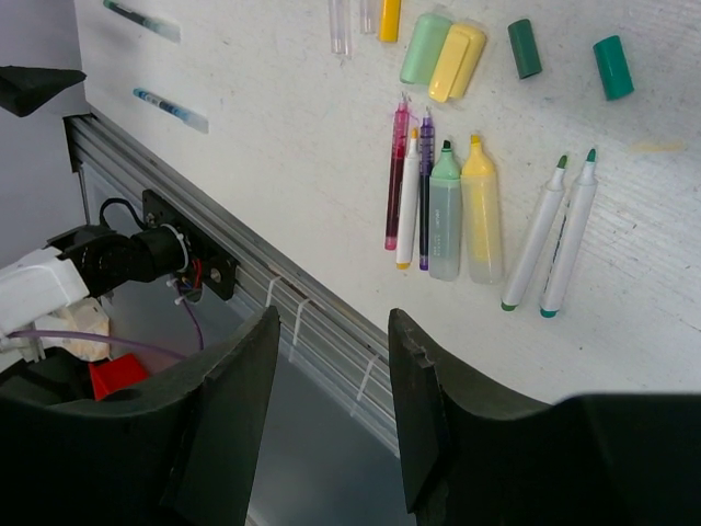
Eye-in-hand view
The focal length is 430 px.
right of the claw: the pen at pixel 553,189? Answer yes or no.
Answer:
Yes
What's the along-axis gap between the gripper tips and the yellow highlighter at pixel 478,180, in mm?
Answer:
144 millimetres
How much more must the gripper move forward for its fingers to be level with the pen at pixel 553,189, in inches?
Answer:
4.8 inches
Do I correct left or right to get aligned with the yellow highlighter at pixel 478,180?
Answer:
Right
